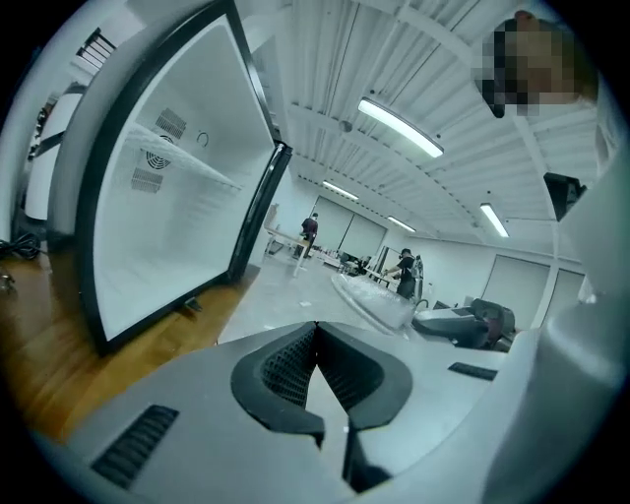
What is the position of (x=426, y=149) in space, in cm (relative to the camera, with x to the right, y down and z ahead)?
(166.5, -152.3, 162.9)

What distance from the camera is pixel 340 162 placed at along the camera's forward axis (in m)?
3.880

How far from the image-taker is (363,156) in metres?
3.105

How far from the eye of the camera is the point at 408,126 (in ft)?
4.702

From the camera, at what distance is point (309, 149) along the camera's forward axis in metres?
3.749

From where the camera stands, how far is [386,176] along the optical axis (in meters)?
3.520

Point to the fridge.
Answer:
[166,217]

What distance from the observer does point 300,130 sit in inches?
118.03

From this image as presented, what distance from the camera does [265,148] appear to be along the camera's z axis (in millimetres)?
470

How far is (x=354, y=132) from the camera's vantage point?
2.370 meters

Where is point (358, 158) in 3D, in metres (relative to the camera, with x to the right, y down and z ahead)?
(1.121, -2.338, 3.307)
